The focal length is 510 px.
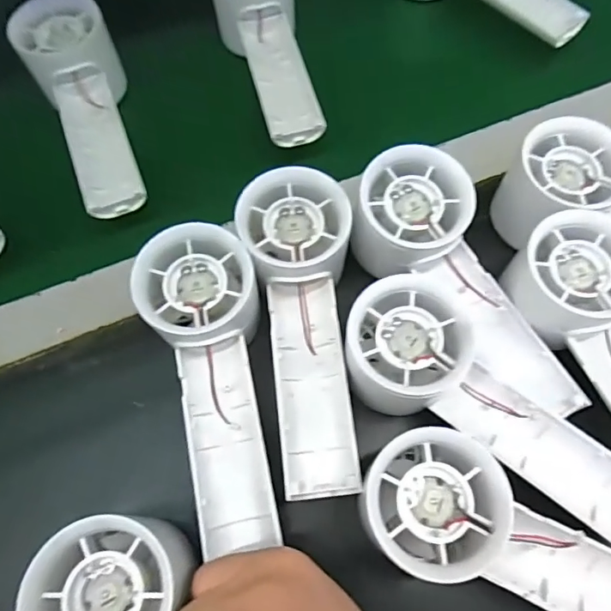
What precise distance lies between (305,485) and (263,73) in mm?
257

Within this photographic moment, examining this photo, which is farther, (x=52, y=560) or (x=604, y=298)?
(x=604, y=298)

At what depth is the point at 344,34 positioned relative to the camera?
41.3 centimetres

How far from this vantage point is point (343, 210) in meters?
0.256

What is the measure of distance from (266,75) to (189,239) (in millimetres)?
146

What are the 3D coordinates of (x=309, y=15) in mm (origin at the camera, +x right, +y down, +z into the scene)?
(3, -225, 395)

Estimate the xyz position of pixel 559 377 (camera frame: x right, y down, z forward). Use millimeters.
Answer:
(128, 36, 257)

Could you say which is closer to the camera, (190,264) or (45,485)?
(190,264)

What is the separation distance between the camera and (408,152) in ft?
0.855

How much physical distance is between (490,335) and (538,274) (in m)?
0.043

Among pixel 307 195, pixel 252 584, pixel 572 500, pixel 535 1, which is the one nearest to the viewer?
pixel 252 584

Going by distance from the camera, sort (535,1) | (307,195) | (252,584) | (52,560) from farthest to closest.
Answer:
(535,1) > (307,195) > (52,560) > (252,584)

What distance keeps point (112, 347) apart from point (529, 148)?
252mm

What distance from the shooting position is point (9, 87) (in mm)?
482

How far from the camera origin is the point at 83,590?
7.79 inches

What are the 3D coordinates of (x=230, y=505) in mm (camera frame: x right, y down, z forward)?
(-34, 89, 228)

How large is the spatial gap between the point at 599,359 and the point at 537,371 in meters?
0.029

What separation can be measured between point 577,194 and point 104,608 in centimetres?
28.8

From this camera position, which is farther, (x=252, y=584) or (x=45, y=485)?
(x=45, y=485)

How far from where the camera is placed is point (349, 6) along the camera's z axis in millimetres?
404

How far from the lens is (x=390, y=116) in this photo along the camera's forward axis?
45.5 centimetres

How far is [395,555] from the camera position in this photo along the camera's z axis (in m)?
0.193

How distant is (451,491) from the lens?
214 millimetres
